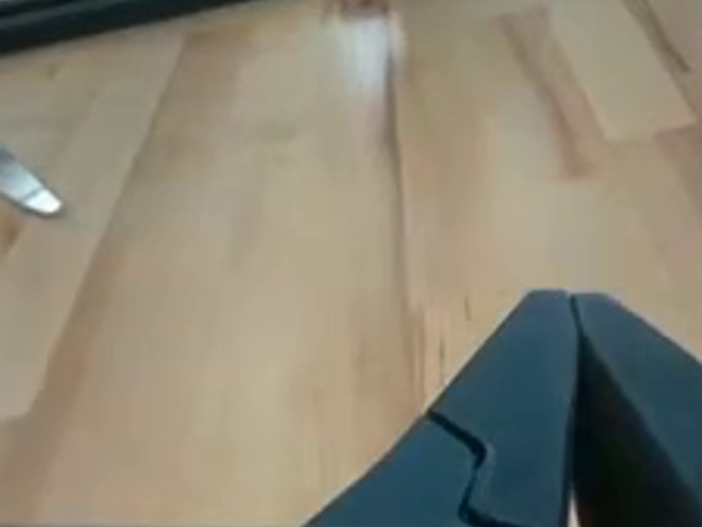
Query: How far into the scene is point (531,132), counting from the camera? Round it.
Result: Roughly 46 centimeters
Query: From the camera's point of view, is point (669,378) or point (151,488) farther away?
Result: Point (151,488)
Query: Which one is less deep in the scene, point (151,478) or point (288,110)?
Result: Point (151,478)
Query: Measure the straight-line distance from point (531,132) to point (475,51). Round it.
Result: Roughly 11 centimeters
